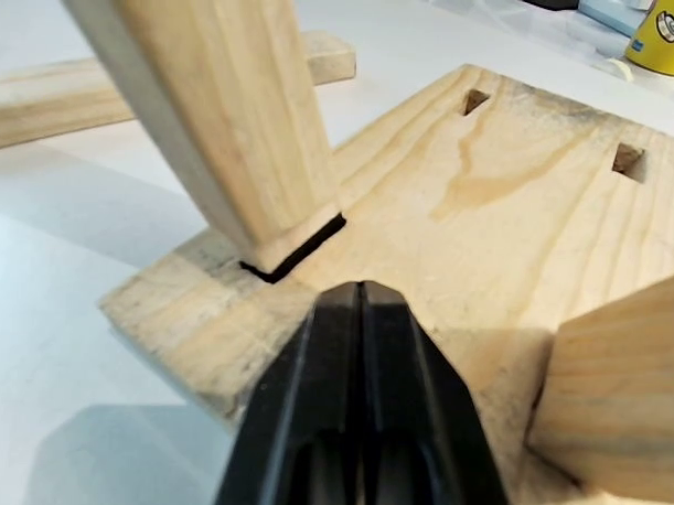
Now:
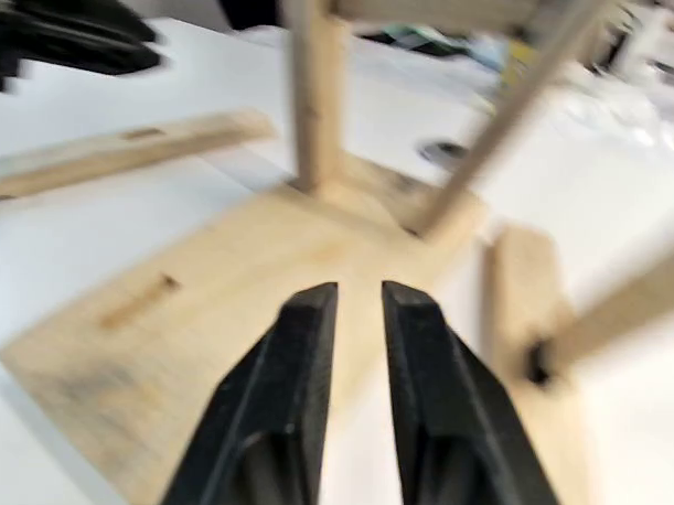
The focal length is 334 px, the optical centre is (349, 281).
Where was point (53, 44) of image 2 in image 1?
out of view
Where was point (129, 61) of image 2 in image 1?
out of view
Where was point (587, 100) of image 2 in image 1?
out of view
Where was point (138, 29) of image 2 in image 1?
out of view
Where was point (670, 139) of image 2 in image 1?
out of view
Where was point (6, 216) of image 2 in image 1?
out of view
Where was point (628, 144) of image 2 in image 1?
out of view
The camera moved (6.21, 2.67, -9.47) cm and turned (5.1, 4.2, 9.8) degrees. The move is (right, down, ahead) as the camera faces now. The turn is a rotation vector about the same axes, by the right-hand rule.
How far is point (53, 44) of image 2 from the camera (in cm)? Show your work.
Match in image 1: out of view, so can't triangulate
Depth ≈ 18.7 cm
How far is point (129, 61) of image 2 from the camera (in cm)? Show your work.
Match in image 1: out of view, so can't triangulate
Depth ≈ 21.0 cm
